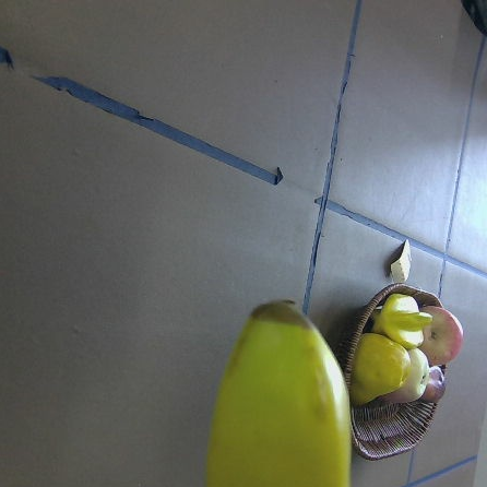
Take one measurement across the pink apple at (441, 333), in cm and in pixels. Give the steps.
Real size ≈ 7.8 cm
Edge pixels: (440, 364), (442, 308)
Apparent size = √((442 - 440)² + (364 - 308)²) = 56 px
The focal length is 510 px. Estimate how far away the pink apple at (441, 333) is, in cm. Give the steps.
Depth = focal length × real size / apparent size = 510 × 7.8 / 56 = 71.0 cm
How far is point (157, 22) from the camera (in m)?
0.390
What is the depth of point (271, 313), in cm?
15.0
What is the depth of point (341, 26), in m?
0.572
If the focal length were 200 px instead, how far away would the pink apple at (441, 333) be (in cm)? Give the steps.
Depth = focal length × real size / apparent size = 200 × 7.8 / 56 = 27.9 cm
